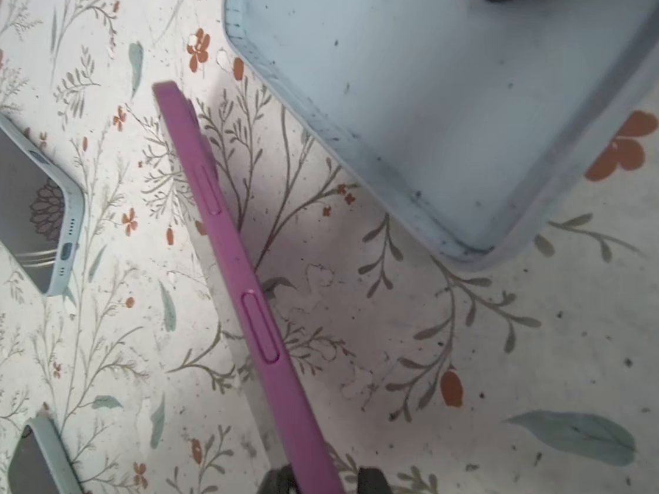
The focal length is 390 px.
How far from the camera would you say the point at (27, 469) is?

Approximately 26.2 cm

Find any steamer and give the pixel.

I don't see any steamer in this image.

